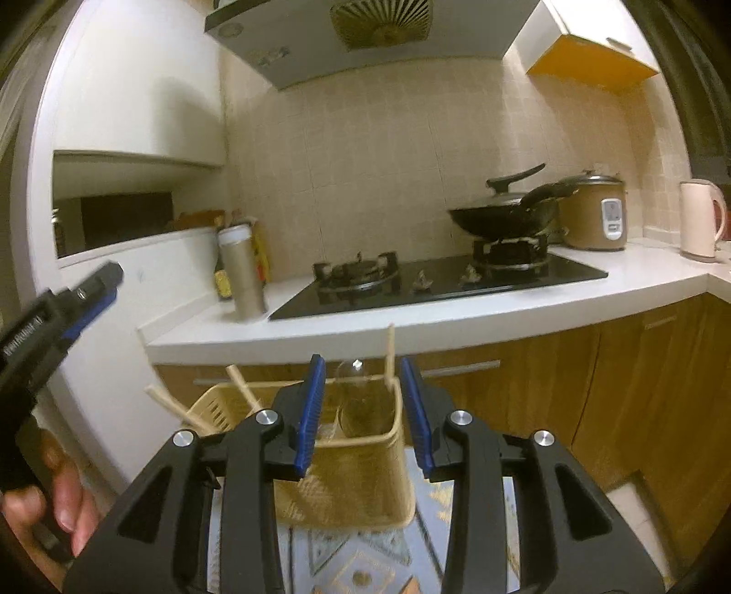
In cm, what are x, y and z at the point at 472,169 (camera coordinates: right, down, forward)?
(37.6, -44.4, 85.3)

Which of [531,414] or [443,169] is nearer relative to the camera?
[531,414]

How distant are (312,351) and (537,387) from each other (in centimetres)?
41.6

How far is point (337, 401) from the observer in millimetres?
226

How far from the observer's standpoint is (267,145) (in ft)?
3.008

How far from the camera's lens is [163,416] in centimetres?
53.6

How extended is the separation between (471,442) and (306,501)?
0.201m

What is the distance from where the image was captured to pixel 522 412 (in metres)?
0.455

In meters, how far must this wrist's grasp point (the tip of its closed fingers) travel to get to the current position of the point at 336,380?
0.105

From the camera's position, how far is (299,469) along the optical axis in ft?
0.213

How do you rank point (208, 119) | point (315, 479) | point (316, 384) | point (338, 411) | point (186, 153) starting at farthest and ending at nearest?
point (208, 119) > point (186, 153) > point (338, 411) > point (315, 479) > point (316, 384)

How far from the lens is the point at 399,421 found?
0.170 meters

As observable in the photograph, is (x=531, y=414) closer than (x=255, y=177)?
Yes

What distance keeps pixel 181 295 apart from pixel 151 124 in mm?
539

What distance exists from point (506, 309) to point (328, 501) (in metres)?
0.357

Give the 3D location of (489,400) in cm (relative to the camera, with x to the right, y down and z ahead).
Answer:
(22.9, 18.7, 45.3)

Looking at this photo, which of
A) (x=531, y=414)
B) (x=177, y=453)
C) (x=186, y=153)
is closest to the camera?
(x=177, y=453)

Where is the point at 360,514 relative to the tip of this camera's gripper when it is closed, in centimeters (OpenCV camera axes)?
(-0.4, 15.6, 6.6)

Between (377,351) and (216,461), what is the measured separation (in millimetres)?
379

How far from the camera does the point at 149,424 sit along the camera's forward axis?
483mm

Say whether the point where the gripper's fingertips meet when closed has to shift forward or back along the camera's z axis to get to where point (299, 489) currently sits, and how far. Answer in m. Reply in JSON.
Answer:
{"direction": "forward", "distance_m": 0.055}

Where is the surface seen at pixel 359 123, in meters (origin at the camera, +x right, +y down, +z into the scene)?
(-0.014, -0.614, 0.858)

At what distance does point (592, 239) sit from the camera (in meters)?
0.640

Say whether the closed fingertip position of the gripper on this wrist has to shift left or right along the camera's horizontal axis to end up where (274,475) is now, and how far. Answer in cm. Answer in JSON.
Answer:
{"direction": "left", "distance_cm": 2.6}

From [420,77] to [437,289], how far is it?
82.0 cm

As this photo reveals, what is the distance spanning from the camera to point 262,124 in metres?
0.894

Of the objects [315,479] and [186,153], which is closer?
[315,479]
